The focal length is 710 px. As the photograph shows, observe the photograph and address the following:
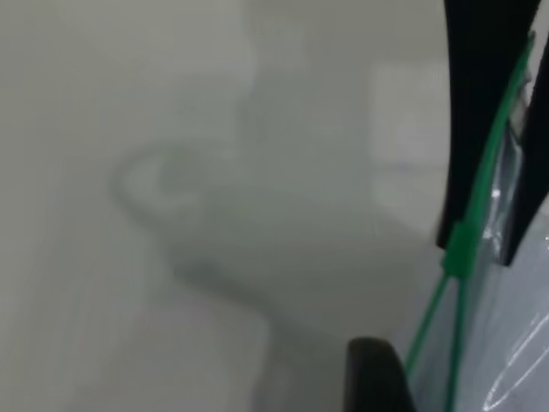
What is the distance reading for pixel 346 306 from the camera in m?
0.329

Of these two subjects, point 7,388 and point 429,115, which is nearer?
point 7,388

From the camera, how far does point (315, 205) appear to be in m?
0.349

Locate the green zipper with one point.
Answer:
(462,249)

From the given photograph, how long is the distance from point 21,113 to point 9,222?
5.7 centimetres

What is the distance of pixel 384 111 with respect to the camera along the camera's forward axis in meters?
0.379

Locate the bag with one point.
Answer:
(539, 382)

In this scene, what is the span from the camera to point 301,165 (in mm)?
356

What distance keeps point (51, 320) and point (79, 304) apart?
0.044 feet

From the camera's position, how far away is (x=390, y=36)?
401mm

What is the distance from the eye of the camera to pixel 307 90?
376 millimetres

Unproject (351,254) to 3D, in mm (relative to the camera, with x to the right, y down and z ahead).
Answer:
(37, 23, 342)

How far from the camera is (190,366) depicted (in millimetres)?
305

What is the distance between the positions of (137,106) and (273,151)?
0.071 meters

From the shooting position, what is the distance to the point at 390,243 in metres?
0.347

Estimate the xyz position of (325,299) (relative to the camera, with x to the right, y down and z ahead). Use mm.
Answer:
(23, 43, 329)

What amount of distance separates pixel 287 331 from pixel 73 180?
0.121 metres

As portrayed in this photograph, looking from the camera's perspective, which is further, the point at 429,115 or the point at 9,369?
the point at 429,115
